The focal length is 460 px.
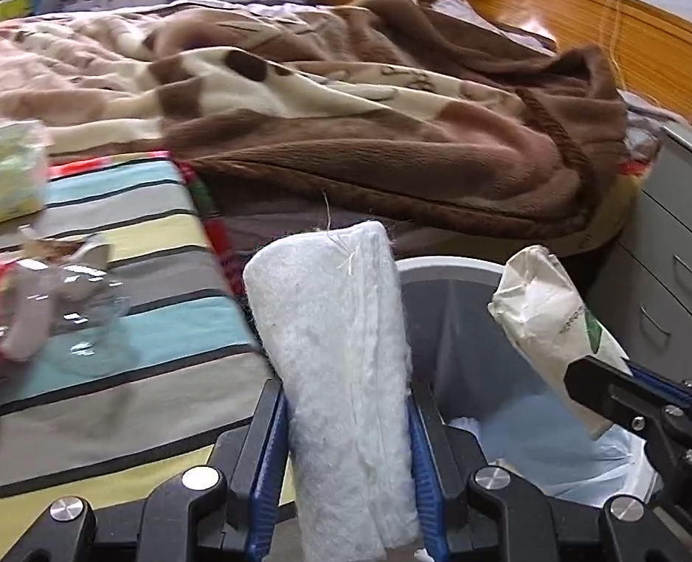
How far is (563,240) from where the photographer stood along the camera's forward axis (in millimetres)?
747

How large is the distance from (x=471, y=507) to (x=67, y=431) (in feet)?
0.707

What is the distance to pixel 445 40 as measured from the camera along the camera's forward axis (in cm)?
96.6

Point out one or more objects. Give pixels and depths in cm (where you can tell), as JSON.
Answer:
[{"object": "paper bag", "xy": [561, 326], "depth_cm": 16.6}, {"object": "bin", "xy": [510, 341]}, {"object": "brown blanket", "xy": [355, 90], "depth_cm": 76.3}, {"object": "folded white towel-like wad", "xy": [340, 385], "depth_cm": 10.8}, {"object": "crushed clear plastic bottle", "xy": [82, 304]}]

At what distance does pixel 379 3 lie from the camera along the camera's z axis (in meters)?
0.997

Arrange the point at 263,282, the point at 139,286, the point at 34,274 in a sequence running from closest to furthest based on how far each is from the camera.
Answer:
1. the point at 263,282
2. the point at 34,274
3. the point at 139,286

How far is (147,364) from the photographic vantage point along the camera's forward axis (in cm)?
24.3

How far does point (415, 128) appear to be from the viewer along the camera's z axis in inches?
27.43

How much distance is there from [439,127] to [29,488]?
72.9cm

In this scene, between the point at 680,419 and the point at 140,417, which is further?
the point at 140,417

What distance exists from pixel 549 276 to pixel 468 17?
1.641 meters

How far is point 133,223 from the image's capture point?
0.335m

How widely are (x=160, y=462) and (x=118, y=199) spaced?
0.251m

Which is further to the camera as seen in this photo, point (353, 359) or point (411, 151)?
point (411, 151)

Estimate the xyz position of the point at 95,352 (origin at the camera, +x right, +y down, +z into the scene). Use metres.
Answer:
(-0.151, 0.043, 0.241)

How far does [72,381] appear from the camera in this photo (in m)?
0.222

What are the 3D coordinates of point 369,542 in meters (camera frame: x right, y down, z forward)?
(0.005, 0.060, 0.092)

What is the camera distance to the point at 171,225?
34.0 centimetres
